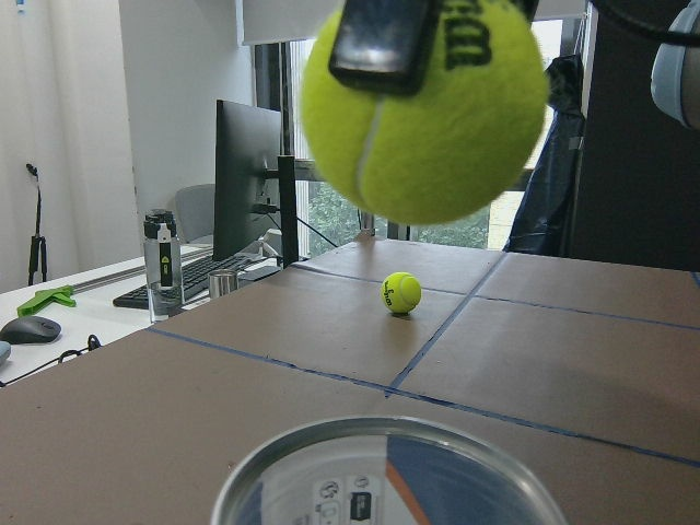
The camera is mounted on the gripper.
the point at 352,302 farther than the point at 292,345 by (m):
0.183
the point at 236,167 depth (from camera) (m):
1.064
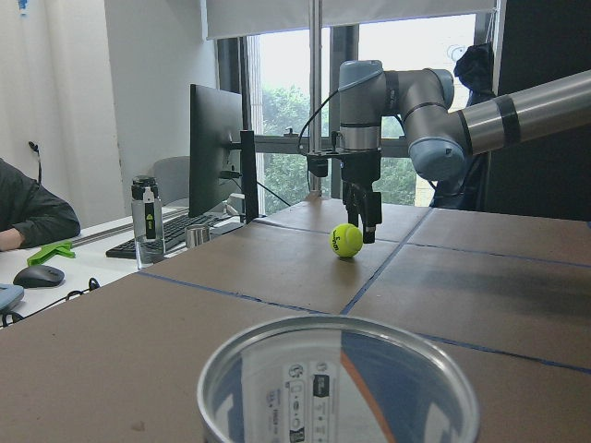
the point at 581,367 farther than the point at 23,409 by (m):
0.065
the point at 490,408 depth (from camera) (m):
0.422
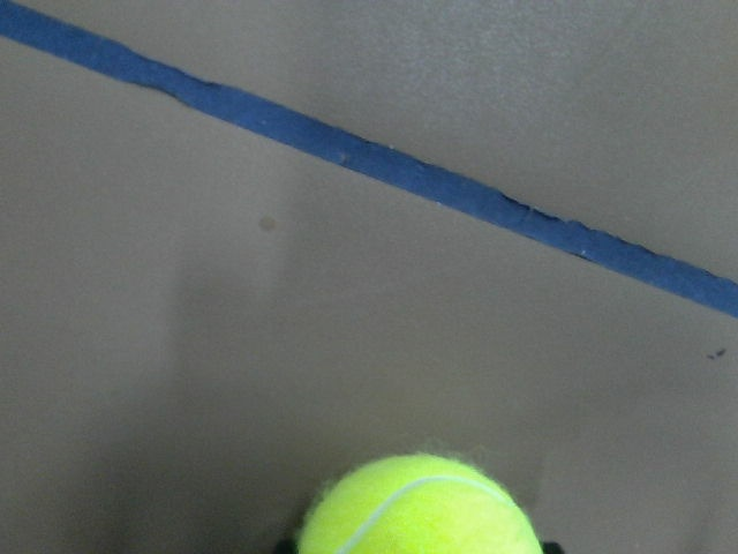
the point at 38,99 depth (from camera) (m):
0.153
